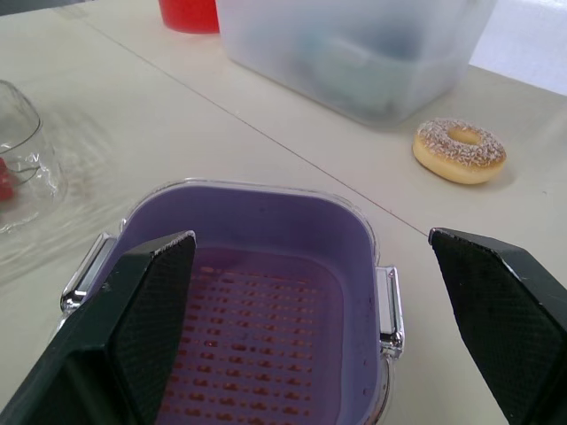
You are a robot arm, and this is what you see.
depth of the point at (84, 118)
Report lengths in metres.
About 0.404 m.
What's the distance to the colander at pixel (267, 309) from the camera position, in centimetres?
About 23.0 cm.
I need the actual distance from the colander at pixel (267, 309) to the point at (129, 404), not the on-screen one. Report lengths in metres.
About 0.174 m.
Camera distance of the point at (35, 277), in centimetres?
About 25.4 cm.
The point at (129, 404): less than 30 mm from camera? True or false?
False.
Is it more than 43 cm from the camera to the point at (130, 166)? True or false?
False.
